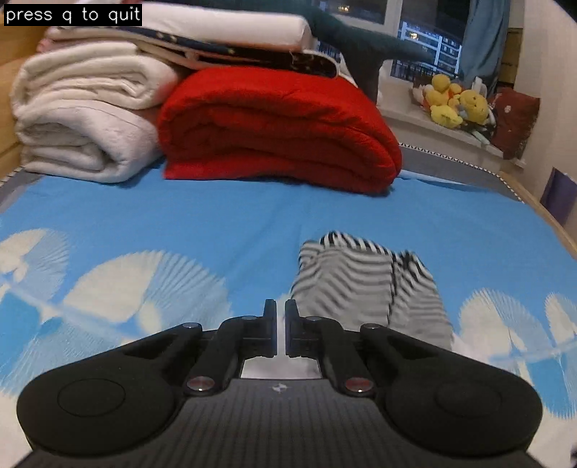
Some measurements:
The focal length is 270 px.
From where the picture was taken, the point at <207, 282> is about 371 millimetres away.
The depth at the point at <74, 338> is 257 millimetres.
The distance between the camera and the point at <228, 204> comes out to 527 millimetres.
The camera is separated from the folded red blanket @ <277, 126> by 494 millimetres.
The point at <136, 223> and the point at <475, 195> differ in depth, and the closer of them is the point at <136, 223>.
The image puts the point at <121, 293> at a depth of 330 millimetres.
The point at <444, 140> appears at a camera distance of 952 millimetres.
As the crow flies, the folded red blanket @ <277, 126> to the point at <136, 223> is 330 millimetres.
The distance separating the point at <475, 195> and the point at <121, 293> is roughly 1024 millimetres.
